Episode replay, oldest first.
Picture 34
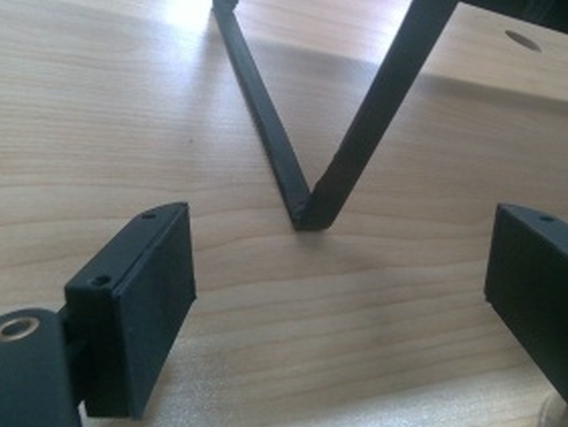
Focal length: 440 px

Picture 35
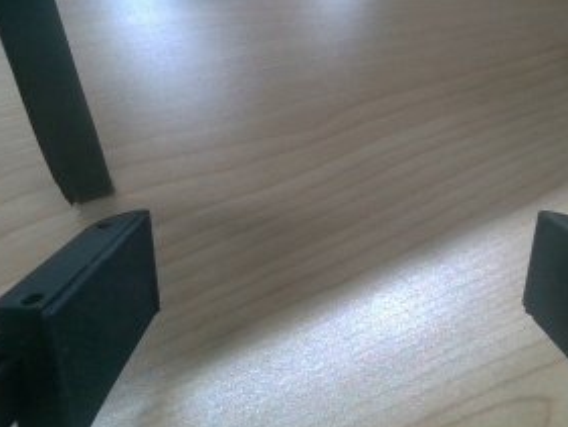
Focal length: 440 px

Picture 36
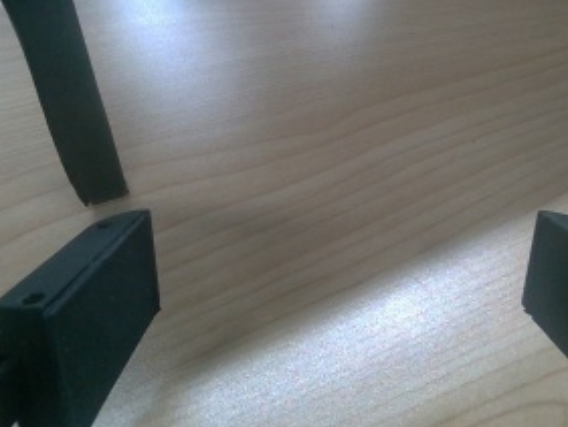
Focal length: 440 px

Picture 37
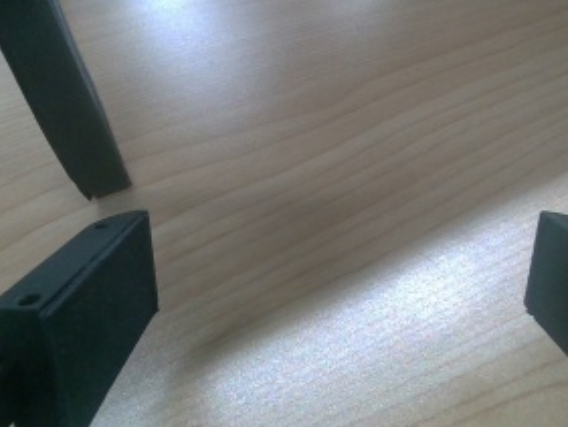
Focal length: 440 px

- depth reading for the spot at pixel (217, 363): 115 mm
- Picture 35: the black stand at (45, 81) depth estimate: 109 mm
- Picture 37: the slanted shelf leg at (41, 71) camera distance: 106 mm
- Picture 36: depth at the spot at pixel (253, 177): 161 mm
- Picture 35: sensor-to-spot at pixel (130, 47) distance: 211 mm
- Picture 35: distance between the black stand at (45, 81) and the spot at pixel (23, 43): 11 mm
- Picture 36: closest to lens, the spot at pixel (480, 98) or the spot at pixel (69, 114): The spot at pixel (69, 114)
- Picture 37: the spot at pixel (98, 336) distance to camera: 74 mm
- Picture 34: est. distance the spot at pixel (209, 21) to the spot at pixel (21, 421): 262 mm
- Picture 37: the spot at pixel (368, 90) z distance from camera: 179 mm
